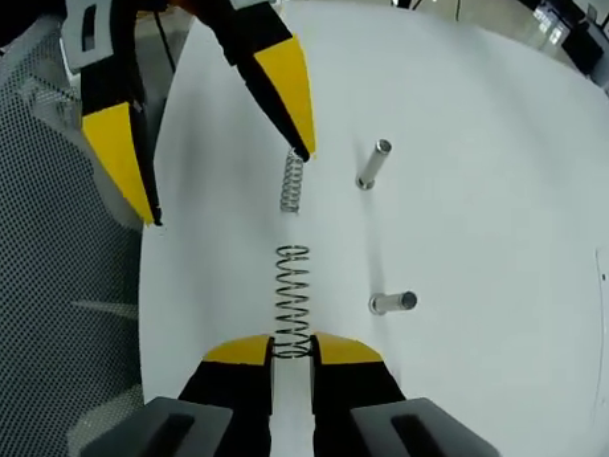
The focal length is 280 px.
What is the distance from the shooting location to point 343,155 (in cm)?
24.9

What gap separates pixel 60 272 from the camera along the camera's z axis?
0.528 ft

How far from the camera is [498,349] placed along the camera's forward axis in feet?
0.65

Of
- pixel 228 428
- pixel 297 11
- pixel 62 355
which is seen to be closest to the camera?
pixel 228 428

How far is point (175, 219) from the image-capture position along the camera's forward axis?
22.1cm

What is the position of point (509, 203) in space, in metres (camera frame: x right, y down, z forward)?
(0.225, -0.024, 0.247)

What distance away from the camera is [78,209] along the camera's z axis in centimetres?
18.5

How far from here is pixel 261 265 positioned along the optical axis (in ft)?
0.70

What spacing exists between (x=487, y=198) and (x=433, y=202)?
7.3 centimetres

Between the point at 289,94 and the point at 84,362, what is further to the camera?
the point at 84,362

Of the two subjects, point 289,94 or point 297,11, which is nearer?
point 289,94

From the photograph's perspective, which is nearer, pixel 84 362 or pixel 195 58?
pixel 84 362

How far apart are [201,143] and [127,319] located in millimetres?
185

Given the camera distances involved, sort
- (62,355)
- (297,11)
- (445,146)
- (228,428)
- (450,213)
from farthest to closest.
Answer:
(297,11) > (445,146) > (450,213) > (62,355) > (228,428)

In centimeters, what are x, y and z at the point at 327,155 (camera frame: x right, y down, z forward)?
(2.1, -6.6, 24.7)

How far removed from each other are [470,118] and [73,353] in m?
0.47

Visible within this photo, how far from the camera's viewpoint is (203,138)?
0.25m

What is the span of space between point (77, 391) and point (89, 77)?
230mm

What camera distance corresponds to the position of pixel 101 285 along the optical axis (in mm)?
199

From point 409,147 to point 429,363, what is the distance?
199 mm

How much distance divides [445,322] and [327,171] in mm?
167

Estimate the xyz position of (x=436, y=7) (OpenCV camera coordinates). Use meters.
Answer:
(1.184, -1.856, 1.641)

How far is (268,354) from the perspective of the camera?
0.09 meters
